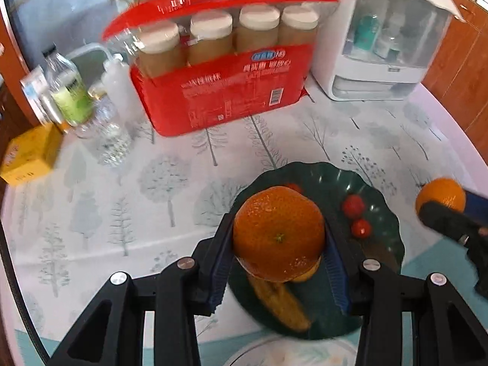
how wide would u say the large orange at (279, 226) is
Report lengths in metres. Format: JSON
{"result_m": 0.042}
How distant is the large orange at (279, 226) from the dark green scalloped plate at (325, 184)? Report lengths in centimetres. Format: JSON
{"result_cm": 24.1}
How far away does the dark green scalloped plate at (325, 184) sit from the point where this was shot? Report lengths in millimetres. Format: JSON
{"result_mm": 325}
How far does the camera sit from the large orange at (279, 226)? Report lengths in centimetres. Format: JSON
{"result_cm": 9.4}
